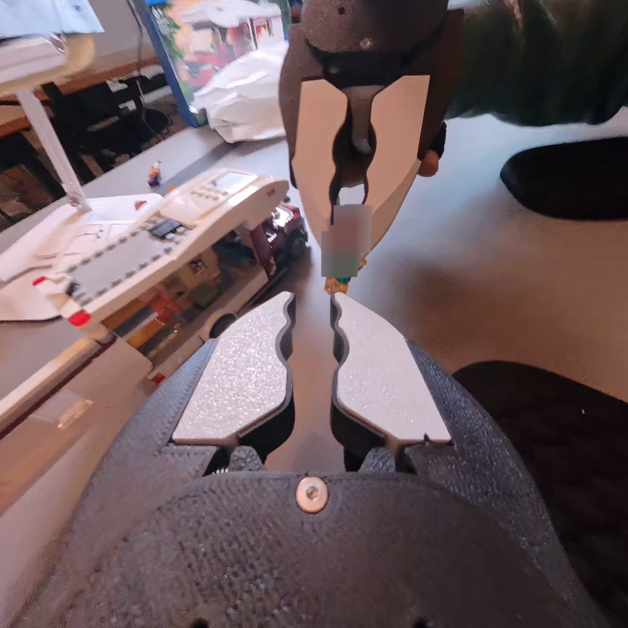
I want to know how far the spot at pixel x=524, y=303 is from the camera.
(a) 18.5 in (b) 7.7 in (c) 11.9 in
-> (b)
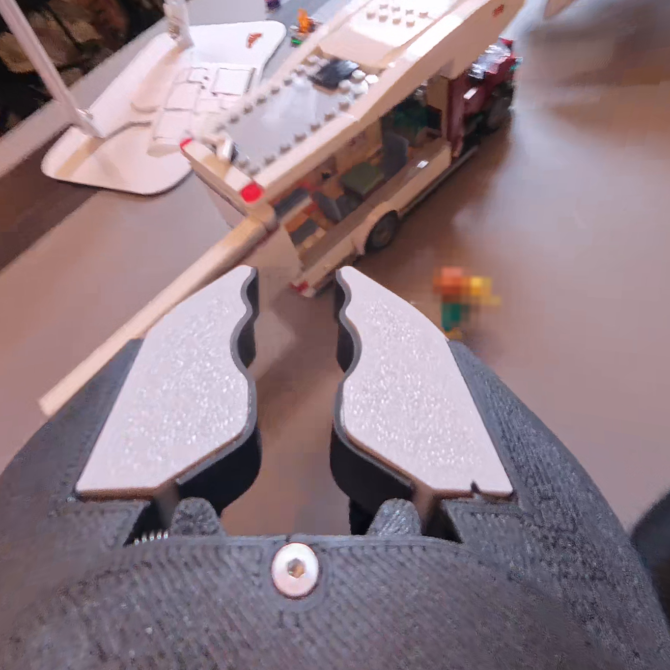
I want to know how far the spot at pixel x=255, y=225 is from the camera.
(a) 2.8 in (b) 6.0 in
-> (b)
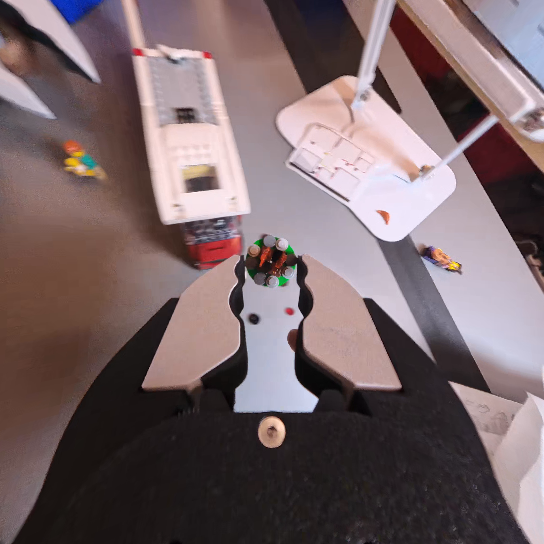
I want to know how far the spot at pixel x=371, y=31 is from the camera.
(a) 15.1 in (b) 9.0 in
-> (b)
